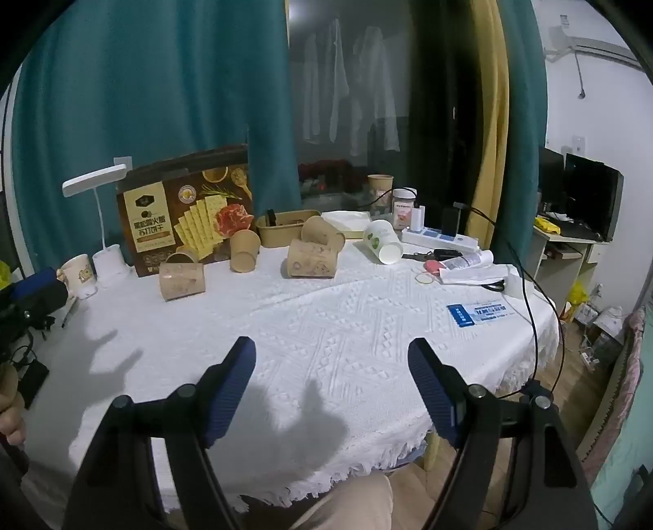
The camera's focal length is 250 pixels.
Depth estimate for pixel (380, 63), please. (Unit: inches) 41.7 inches
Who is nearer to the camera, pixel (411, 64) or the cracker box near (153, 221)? the cracker box near (153, 221)
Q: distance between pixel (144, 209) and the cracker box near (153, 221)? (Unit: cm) 3.7 centimeters
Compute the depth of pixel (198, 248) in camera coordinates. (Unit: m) 0.522 meters
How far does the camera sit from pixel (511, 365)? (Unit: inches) 11.1 inches
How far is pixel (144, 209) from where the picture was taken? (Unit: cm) 43.3 centimeters
